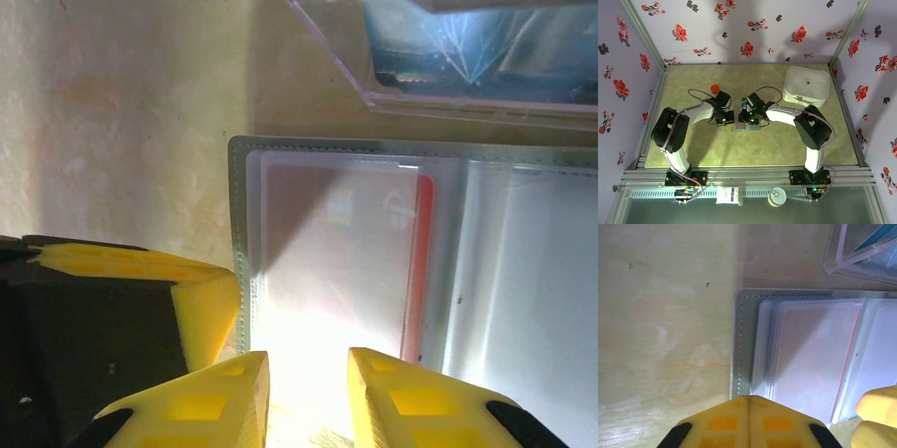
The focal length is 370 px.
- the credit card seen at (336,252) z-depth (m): 0.119
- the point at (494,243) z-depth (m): 0.085
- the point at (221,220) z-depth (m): 0.155
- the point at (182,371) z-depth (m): 0.104
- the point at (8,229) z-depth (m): 0.319
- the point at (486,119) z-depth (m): 0.090
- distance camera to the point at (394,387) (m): 0.070
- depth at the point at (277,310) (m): 0.141
